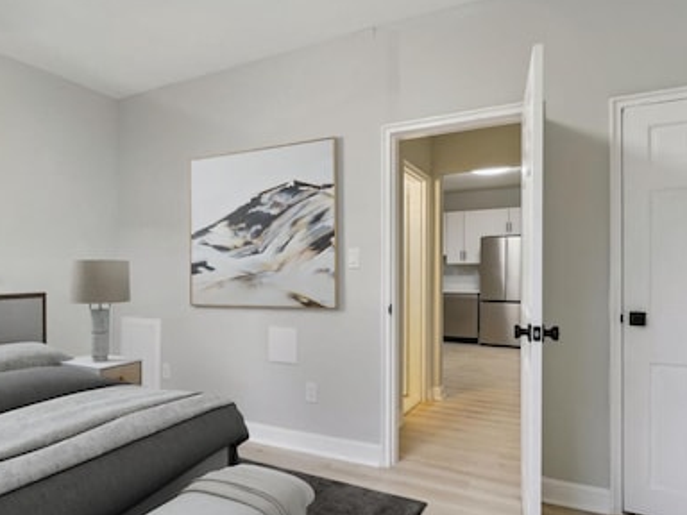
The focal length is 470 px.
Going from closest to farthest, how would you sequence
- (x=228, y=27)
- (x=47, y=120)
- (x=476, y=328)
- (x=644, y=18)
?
(x=644, y=18)
(x=228, y=27)
(x=47, y=120)
(x=476, y=328)

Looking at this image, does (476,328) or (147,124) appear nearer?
(147,124)

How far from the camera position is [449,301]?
7924 mm

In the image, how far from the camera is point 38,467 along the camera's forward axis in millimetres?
1351

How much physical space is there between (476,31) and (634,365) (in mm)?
1958

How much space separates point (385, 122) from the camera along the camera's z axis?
2941 millimetres

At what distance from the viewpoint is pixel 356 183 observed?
3.03 meters

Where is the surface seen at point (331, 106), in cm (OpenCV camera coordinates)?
(-9, -99, 309)

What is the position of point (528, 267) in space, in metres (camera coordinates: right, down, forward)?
(0.79, 0.04, 2.08)

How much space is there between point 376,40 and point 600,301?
6.51 feet

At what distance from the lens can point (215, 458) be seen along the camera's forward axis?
2082mm

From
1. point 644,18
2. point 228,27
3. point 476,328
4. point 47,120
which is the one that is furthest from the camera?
point 476,328

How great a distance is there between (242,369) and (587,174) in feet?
8.28

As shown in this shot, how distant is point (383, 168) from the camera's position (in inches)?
116

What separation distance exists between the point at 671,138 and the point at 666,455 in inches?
58.8

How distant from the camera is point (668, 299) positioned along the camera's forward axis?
7.60 feet

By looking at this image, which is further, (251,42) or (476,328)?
(476,328)

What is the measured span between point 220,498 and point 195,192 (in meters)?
2.48

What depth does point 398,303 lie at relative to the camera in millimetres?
2999

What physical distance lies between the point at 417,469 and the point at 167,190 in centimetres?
276

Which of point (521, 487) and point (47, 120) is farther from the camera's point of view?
point (47, 120)

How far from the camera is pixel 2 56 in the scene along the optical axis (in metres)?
3.11

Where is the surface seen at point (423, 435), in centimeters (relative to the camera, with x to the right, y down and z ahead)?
(57, 129, 345)
